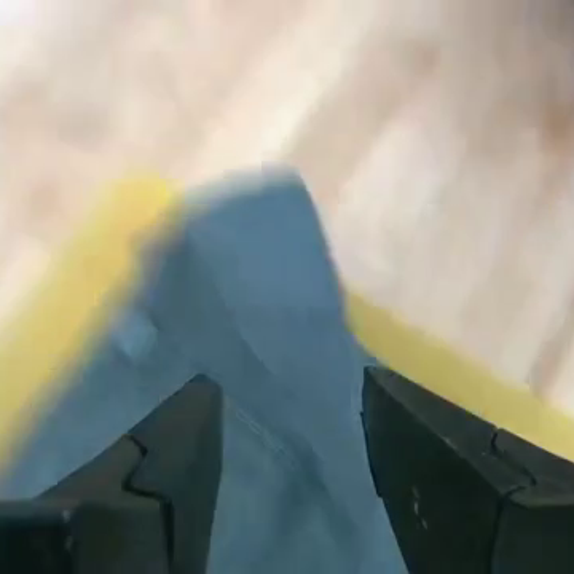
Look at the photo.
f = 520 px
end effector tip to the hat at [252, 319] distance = 15.8 centimetres
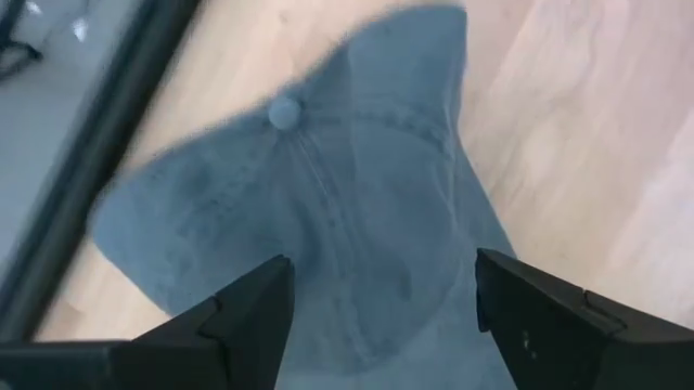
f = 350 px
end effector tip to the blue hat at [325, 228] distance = 4.7 centimetres
